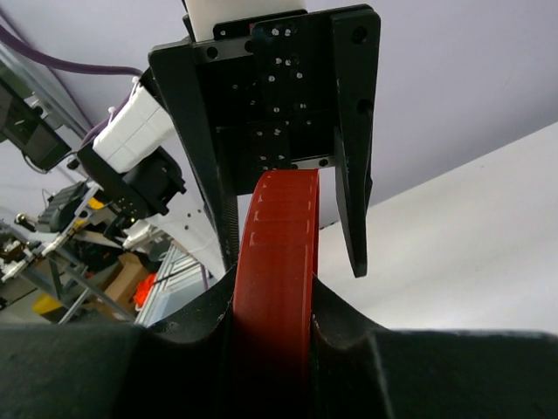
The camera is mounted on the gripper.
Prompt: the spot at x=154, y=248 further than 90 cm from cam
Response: yes

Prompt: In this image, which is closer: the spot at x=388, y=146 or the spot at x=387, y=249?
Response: the spot at x=387, y=249

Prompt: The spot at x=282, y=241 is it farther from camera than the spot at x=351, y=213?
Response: no

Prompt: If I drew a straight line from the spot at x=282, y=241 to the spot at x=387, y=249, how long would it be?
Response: about 61.3 cm

